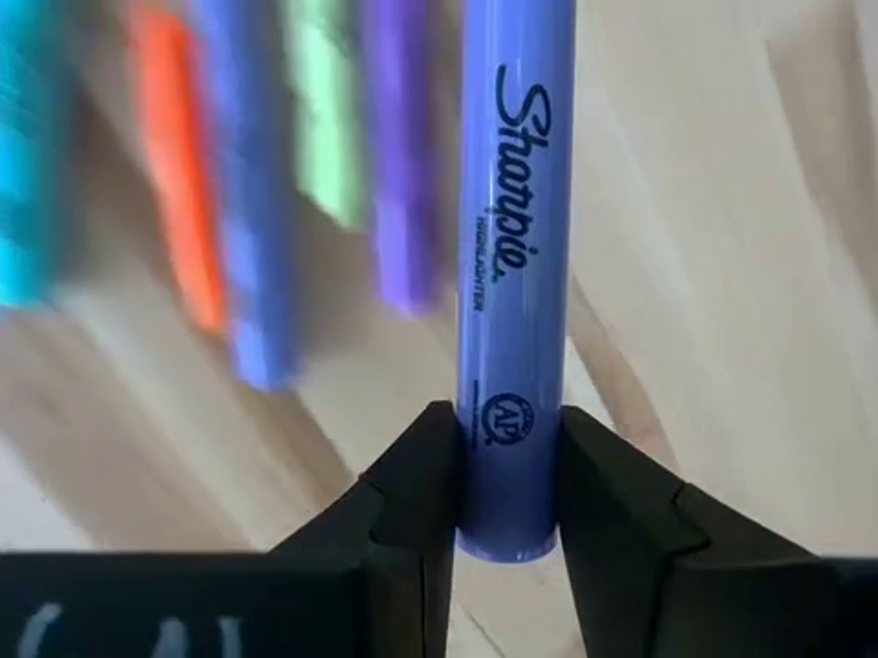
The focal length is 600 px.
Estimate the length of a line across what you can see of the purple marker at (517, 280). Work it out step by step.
Real size ≈ 1.6 cm
Opposite edges: (461, 279), (565, 282)
Size in the image = √((565 - 461)² + (282 - 279)²) = 104 px
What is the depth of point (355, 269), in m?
0.18
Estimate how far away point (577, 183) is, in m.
0.19
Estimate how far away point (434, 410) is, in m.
0.10
